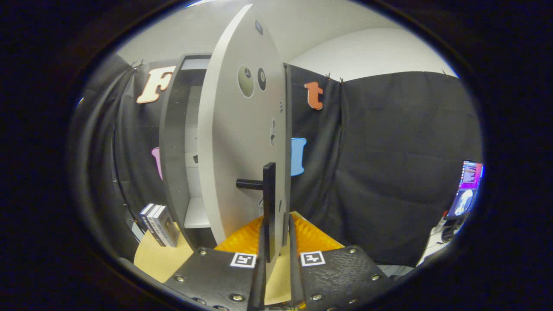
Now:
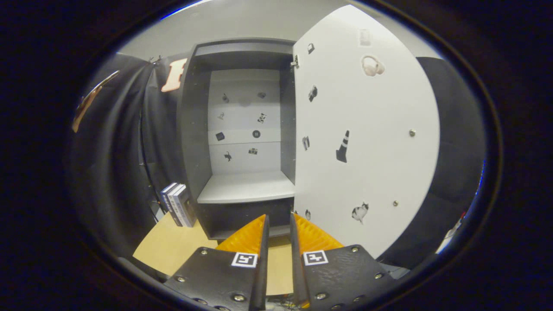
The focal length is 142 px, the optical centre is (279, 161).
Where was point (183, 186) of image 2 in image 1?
[160, 208]
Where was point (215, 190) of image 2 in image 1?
[198, 214]
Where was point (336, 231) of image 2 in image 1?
hidden
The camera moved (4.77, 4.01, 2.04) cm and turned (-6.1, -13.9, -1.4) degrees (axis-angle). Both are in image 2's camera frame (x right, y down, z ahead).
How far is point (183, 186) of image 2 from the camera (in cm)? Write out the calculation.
Match in image 1: (160, 208)
Lens distortion: too large to triangulate
Depth ≈ 65.3 cm
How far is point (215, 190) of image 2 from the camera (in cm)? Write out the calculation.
Match in image 1: (198, 214)
Lens distortion: too large to triangulate
Depth ≈ 47.2 cm
